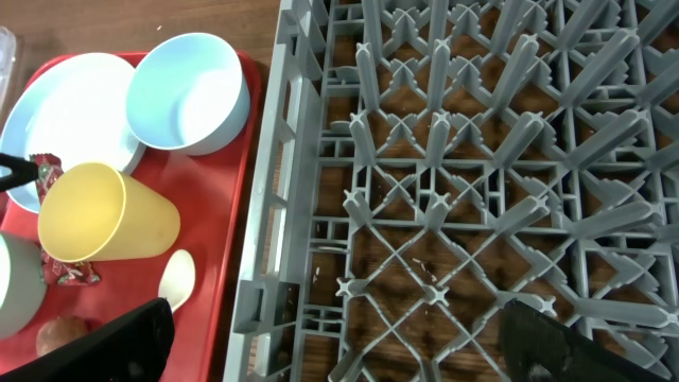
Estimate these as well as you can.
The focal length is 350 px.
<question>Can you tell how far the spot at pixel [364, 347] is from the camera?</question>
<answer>About 26.5 cm from the camera.</answer>
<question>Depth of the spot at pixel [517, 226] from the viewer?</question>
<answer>23.3 cm or so.</answer>
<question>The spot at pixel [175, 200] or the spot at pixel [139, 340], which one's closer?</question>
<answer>Should be the spot at pixel [139, 340].</answer>
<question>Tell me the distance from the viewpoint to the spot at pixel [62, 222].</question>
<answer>About 26.5 cm from the camera.</answer>
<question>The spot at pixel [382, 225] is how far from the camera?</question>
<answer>27.8 cm from the camera.</answer>
